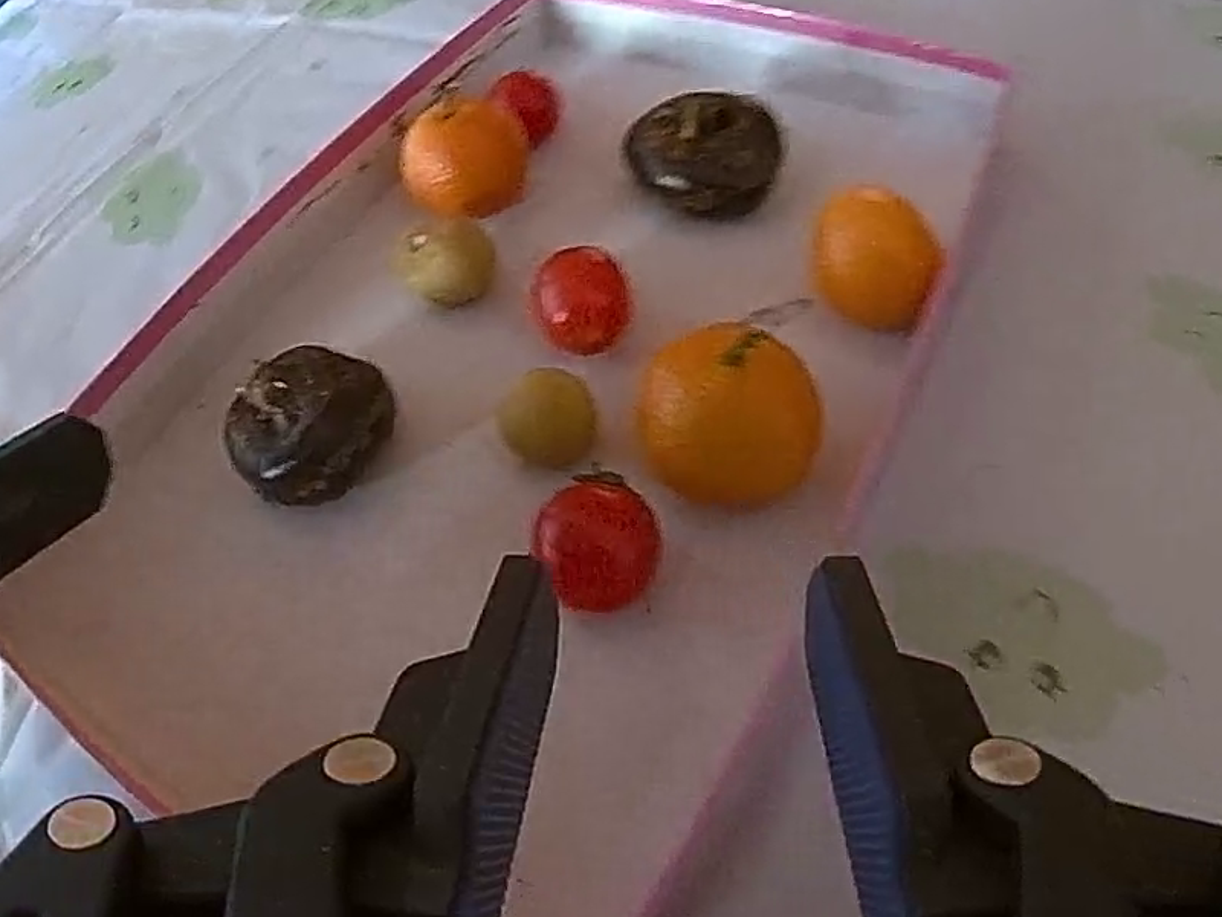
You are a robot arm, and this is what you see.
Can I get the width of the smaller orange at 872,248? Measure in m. 0.034 m
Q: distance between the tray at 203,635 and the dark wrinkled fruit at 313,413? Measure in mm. 63 mm
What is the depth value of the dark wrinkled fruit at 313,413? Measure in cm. 21.0 cm
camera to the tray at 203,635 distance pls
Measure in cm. 20.0 cm
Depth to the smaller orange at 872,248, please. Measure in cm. 23.4 cm
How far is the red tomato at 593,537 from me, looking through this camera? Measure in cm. 19.1 cm
